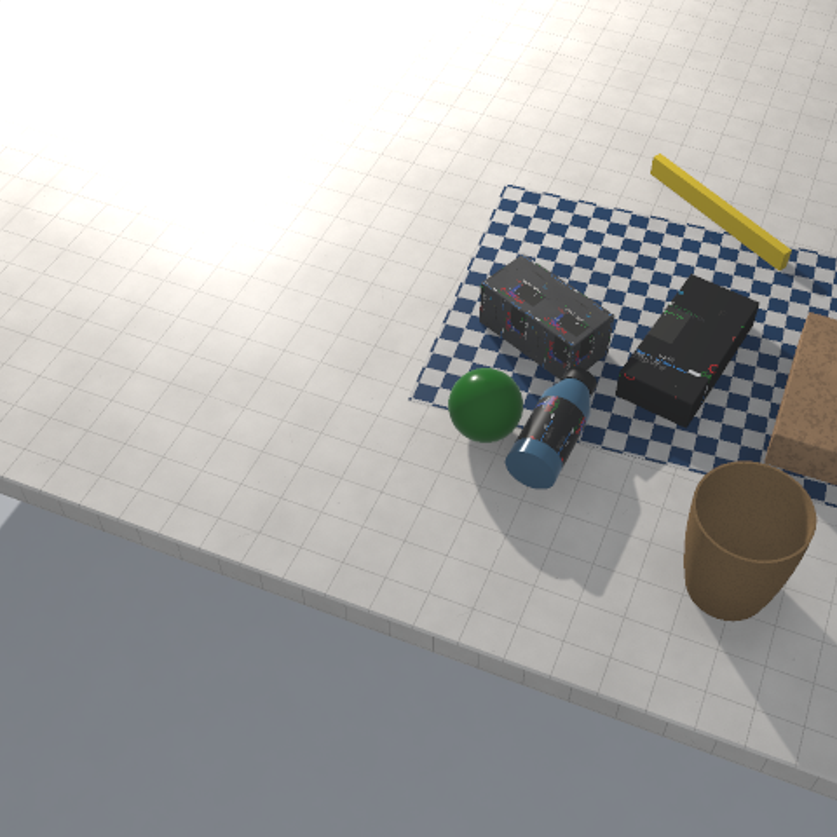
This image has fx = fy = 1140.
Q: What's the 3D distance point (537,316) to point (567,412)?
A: 10.4 cm
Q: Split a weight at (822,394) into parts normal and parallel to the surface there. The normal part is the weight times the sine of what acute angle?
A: 90°
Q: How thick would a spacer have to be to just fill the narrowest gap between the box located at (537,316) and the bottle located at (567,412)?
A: 0.7 cm
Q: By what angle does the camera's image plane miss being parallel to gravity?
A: 51°
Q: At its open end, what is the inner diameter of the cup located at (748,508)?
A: 8.4 cm
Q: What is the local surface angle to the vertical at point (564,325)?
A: 89°
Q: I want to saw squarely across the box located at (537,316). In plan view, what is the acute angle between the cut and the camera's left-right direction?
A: 43°
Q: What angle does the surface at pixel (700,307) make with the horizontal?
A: 0°
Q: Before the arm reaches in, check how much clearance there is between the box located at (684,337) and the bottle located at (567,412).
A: 2.0 cm
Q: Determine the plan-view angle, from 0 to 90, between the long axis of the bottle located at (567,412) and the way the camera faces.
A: 28°
